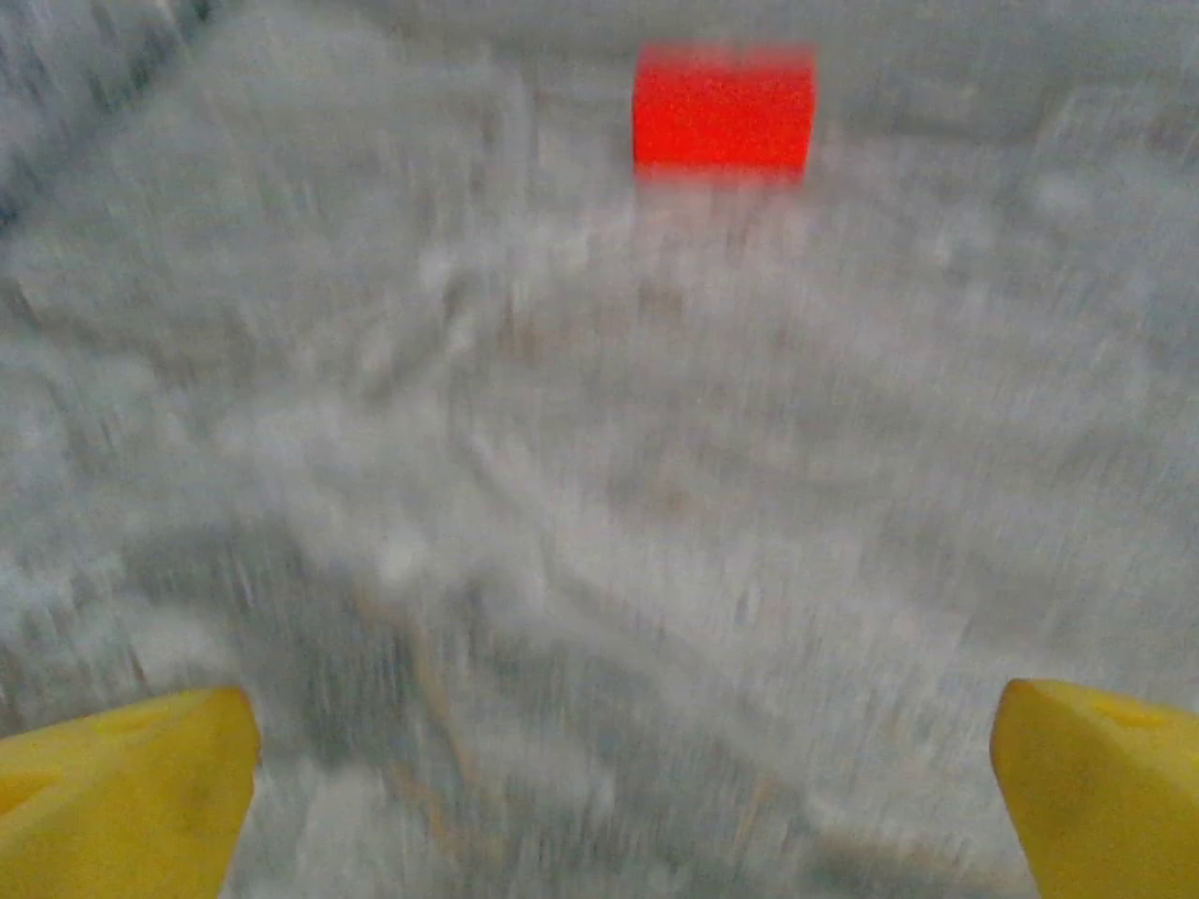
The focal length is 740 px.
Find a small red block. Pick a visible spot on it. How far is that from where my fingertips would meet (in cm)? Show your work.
Where the fingertips would meet: at (619, 727), depth ≈ 9.3 cm
Small red block: at (724, 113), depth ≈ 24.6 cm
Forward = object depth − fingertip depth = 24.6 − 9.3 = 15.3 cm
Right of the fingertips ≈ 3.7 cm
Down from the fingertips ≈ -14.9 cm
Distance = √(forward² + right² + down²) = √(15.3² + 3.7² + (-14.9)²) = 21.7 cm
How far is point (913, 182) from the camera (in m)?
0.25
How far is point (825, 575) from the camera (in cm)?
16.9
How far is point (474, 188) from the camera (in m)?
0.27
